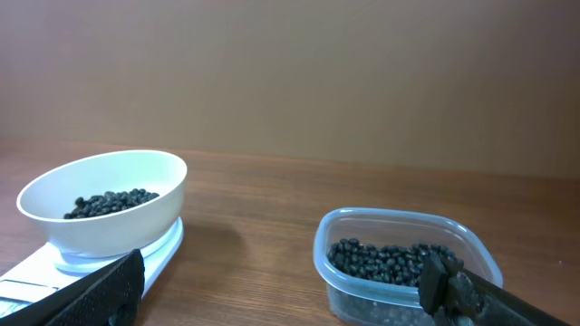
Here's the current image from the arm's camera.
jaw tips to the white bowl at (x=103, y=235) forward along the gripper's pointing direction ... 6 in
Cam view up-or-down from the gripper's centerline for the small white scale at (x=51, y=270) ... down
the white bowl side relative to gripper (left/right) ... left
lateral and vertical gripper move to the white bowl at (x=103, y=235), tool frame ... left: 7 in, then down: 4 in
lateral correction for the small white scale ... left: 10 in
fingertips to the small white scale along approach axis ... 6 in
